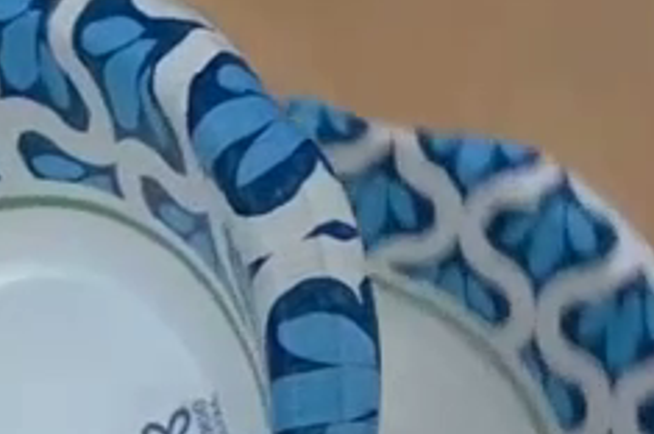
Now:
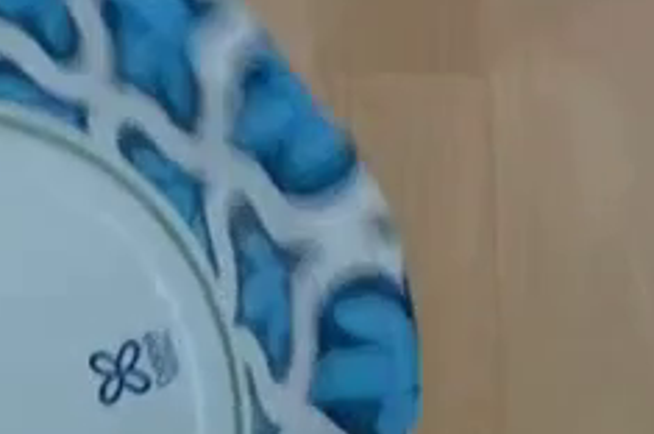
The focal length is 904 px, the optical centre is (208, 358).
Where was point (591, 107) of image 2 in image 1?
out of view
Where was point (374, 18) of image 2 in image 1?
out of view
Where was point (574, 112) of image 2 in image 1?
out of view
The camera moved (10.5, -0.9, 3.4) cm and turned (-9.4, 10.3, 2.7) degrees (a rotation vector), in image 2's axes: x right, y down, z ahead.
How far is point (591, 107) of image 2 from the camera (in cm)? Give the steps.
Match in image 1: out of view, so can't triangulate
Depth: about 24.7 cm
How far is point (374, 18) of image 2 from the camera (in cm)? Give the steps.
Match in image 1: out of view, so can't triangulate
Depth: about 24.5 cm
